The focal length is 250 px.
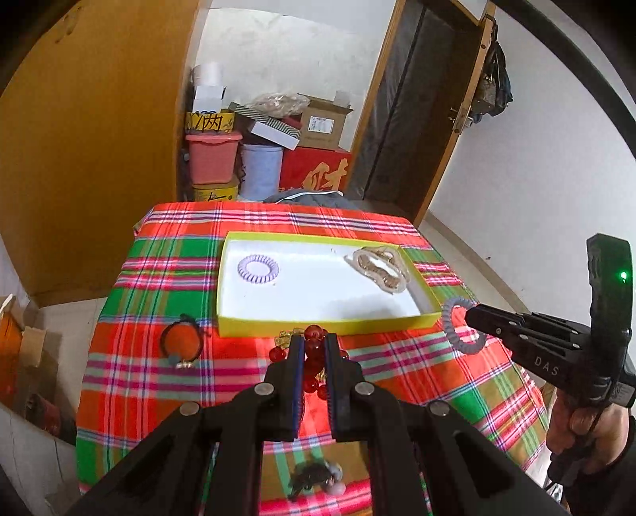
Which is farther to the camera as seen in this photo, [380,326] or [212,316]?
[380,326]

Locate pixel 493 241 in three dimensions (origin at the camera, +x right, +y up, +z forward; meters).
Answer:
(1.362, 0.274, 1.496)

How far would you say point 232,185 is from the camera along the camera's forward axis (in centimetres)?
92.7

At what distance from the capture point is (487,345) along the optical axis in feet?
1.027

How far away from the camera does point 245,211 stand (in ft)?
1.416

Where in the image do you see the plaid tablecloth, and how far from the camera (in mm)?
(131, 376), 170 mm

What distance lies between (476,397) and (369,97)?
1.490 meters

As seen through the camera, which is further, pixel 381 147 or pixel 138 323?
pixel 381 147

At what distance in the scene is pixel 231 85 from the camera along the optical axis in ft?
2.675

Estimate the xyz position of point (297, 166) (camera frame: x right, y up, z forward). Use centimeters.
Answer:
(-9.0, 54.1, 110.9)

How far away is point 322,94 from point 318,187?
1.760 ft

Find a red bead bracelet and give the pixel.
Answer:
[313, 337]

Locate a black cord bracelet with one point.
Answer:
(183, 343)

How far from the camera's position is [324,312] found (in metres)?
0.293

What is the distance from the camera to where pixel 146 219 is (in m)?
0.357

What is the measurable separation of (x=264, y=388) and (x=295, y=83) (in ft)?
4.308

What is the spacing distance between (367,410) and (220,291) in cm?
22.3

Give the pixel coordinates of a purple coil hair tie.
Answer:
(258, 269)

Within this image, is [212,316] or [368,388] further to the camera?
[212,316]

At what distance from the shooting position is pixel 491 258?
1.532m

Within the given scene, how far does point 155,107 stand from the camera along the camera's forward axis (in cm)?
41.2
